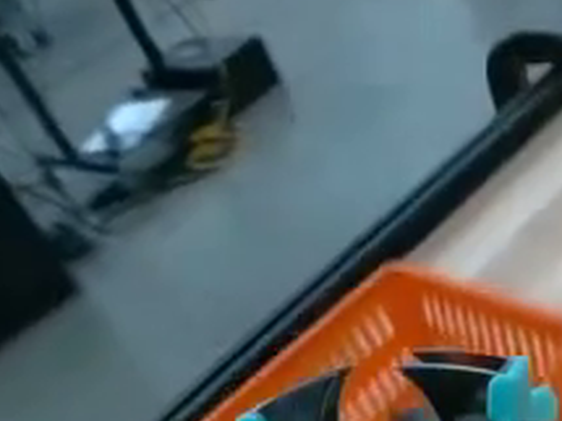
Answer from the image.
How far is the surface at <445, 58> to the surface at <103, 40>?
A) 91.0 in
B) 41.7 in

A

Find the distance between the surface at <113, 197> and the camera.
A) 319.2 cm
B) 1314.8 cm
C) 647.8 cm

A

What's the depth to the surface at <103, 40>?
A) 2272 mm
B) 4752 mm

B

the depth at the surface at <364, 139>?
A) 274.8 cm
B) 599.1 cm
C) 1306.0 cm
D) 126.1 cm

A

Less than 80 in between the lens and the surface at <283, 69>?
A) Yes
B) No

B

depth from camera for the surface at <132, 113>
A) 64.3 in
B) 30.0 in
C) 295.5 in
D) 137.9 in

D

